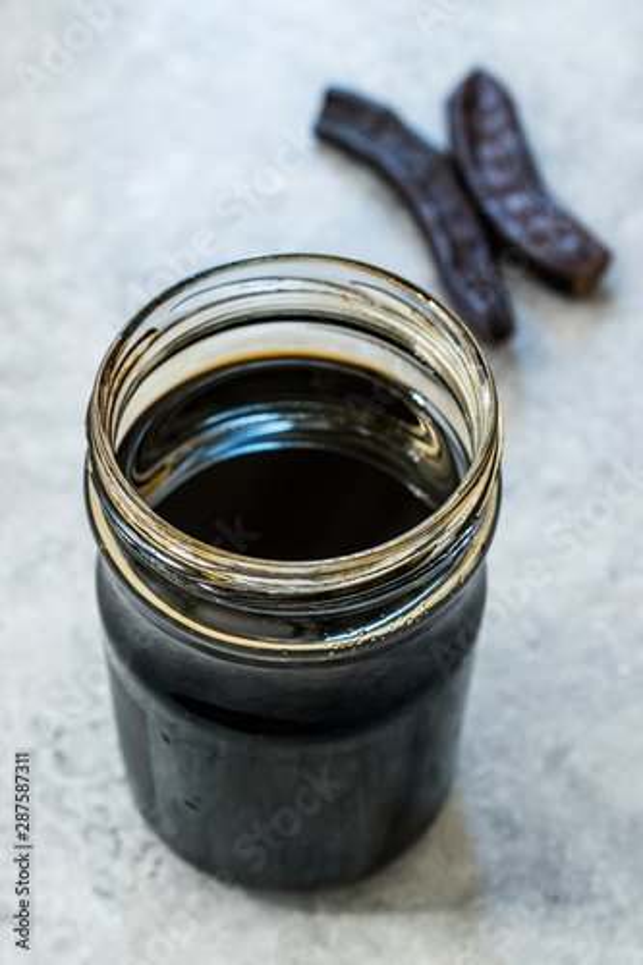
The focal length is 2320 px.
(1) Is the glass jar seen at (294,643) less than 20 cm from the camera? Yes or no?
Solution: No
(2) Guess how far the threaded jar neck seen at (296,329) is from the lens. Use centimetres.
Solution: Roughly 41.9 cm from the viewpoint.
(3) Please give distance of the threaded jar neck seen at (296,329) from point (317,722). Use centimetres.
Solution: About 7.4 cm apart.
